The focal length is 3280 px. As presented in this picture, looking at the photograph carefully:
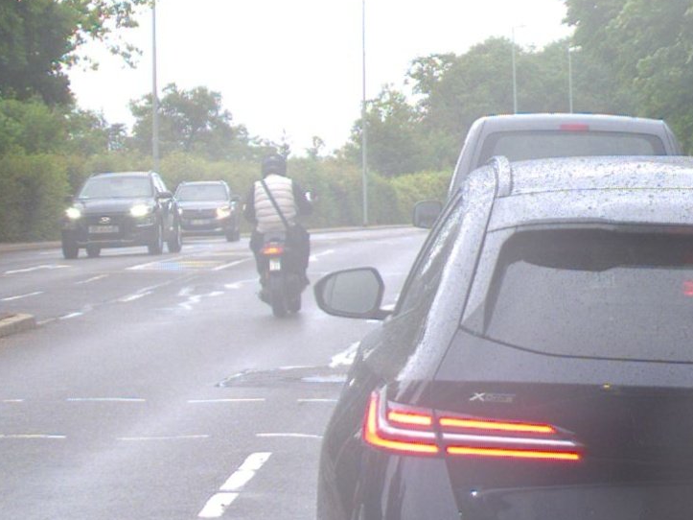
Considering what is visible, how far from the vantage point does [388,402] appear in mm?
6752

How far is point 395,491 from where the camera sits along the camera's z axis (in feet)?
22.3

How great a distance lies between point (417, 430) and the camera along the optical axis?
22.2 feet

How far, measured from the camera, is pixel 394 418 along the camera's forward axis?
22.4ft

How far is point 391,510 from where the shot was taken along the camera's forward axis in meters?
6.79

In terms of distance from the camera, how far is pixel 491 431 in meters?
6.78

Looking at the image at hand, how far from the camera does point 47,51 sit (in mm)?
79362

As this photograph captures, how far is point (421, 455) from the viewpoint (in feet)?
22.2

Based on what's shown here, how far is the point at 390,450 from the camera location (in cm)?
672
